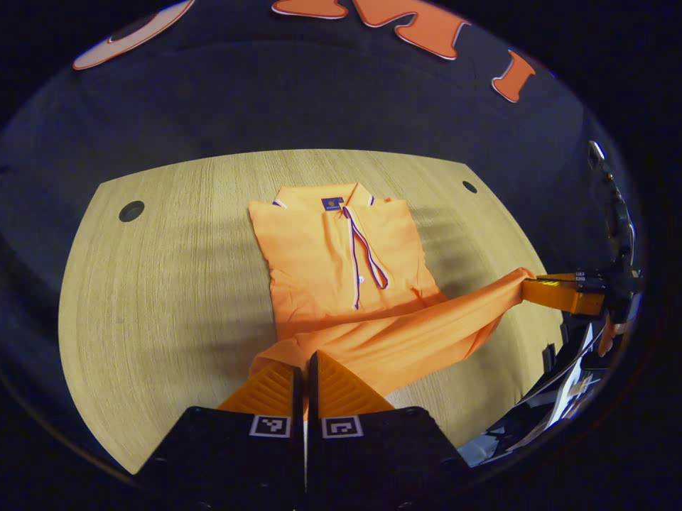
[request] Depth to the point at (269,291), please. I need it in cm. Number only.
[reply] 27.9
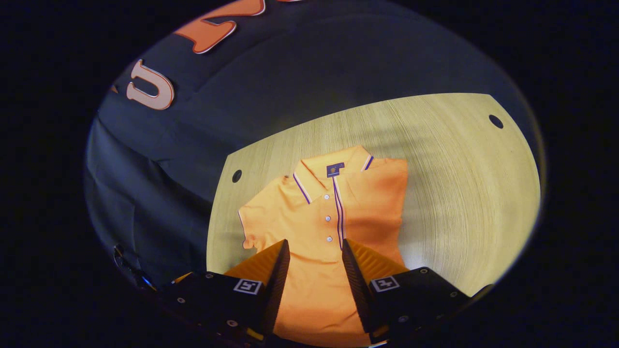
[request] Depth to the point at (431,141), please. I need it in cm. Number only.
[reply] 24.5
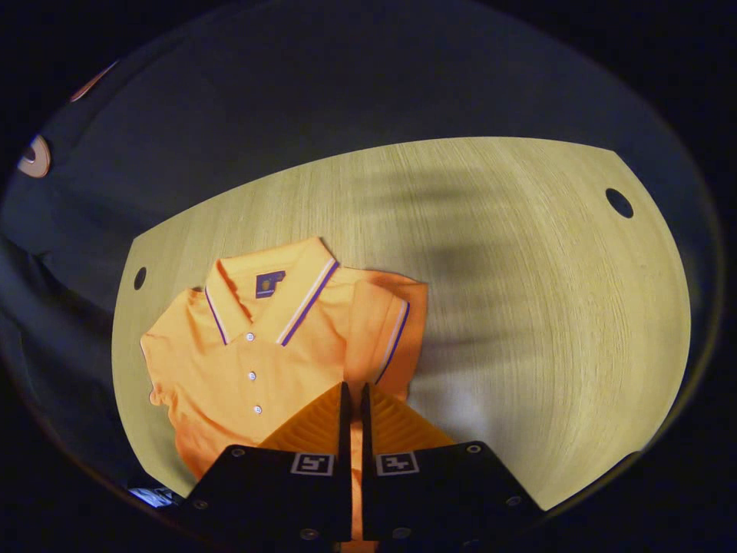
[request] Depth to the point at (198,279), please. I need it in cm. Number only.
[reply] 29.6
